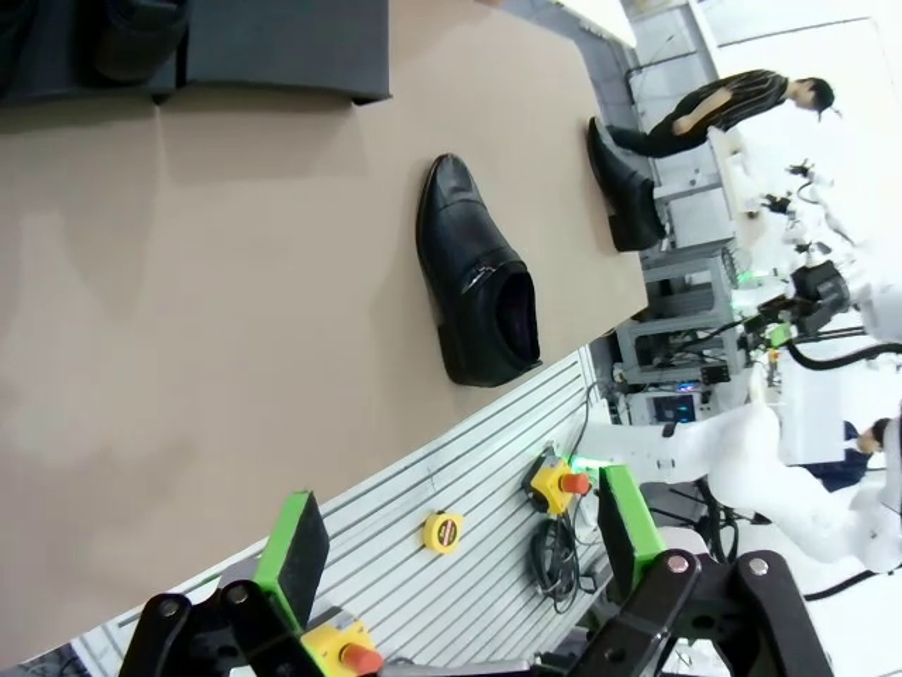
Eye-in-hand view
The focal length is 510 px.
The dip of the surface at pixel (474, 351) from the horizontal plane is 85°.
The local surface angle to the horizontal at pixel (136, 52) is 87°.
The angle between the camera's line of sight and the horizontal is 43°.
